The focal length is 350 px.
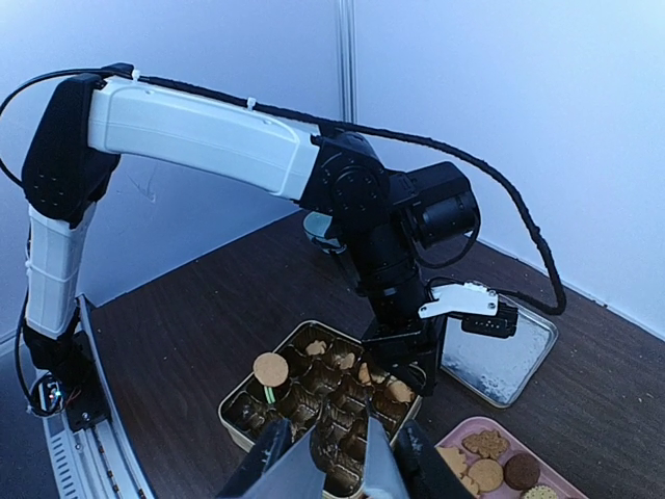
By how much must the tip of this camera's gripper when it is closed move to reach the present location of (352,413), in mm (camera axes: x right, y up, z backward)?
(15, -134, -278)

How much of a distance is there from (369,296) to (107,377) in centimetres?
42.2

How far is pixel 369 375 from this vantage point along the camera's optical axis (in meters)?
0.41

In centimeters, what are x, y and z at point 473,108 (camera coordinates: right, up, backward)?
(25.9, 26.4, -60.6)

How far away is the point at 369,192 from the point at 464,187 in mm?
97

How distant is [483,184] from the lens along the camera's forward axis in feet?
2.15

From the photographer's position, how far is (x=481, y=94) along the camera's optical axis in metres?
0.58

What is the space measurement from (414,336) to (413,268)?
0.06 meters

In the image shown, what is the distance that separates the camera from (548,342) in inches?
18.18

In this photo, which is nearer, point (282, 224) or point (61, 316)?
point (61, 316)

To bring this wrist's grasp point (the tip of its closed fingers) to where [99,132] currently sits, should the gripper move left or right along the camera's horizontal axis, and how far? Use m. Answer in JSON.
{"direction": "left", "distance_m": 0.179}

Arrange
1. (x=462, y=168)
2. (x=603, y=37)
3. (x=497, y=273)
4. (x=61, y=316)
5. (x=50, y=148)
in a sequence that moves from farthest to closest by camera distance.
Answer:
(x=462, y=168) > (x=497, y=273) > (x=603, y=37) > (x=61, y=316) > (x=50, y=148)

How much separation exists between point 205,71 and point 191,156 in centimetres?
45.8

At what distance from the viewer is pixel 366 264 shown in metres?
0.32

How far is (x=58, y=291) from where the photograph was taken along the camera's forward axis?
30.1 cm

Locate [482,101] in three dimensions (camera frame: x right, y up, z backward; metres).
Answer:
(0.271, 0.273, -0.585)

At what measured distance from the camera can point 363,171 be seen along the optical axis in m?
0.26

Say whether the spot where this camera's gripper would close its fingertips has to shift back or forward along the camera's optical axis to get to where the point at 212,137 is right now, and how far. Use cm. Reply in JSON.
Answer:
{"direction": "forward", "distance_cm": 14.4}

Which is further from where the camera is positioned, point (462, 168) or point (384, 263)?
point (462, 168)

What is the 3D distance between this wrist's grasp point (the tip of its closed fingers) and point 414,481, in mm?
30

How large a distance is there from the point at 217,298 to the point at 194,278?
8.6 centimetres

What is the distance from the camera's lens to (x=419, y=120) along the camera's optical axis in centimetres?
71.6

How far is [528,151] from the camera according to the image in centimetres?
55.6

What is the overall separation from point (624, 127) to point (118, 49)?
0.84m

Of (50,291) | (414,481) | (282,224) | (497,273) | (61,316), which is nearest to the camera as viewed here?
(414,481)

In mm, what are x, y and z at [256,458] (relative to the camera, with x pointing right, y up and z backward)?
(-19, -49, -70)

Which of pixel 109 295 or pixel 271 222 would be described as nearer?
pixel 109 295
